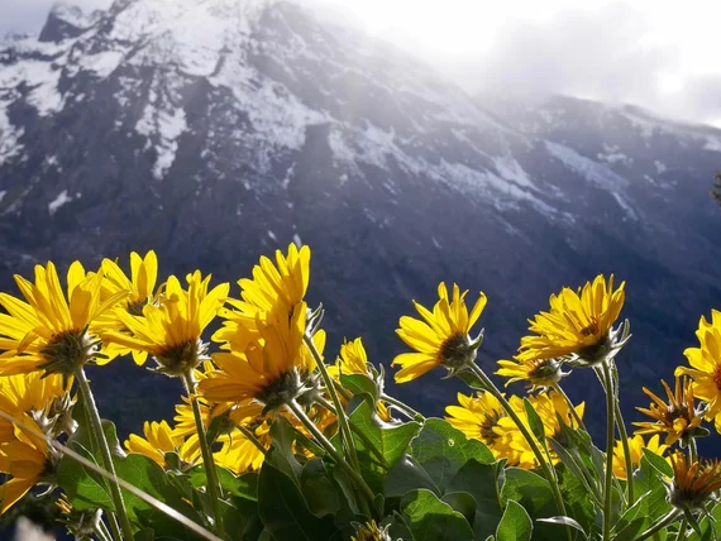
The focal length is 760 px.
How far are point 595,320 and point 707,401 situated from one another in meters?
0.29

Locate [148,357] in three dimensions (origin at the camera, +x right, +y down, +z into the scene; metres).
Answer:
(-0.42, 0.17, 1.51)

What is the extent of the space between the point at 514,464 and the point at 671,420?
407 mm

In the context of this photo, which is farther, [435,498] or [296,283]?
[296,283]

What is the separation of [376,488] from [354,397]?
0.17 metres

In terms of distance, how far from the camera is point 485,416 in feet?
6.70

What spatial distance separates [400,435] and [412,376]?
0.39 metres

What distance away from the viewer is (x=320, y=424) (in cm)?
159

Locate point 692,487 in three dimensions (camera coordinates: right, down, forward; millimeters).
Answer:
(543, 355, 1233)

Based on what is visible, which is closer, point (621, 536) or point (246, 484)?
point (621, 536)

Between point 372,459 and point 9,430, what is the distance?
0.66 m

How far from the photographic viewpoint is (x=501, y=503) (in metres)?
1.33

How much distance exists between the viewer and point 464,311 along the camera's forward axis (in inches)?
66.5

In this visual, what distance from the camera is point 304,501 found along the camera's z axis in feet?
4.19

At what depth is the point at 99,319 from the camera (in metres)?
1.41

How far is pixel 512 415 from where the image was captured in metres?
1.34

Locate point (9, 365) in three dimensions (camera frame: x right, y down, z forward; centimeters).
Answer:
(-60, 16, 129)

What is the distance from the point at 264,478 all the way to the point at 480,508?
0.38m

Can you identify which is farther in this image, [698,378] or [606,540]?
[698,378]

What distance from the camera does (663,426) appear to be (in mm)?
1707

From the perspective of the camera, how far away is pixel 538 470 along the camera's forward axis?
1636mm
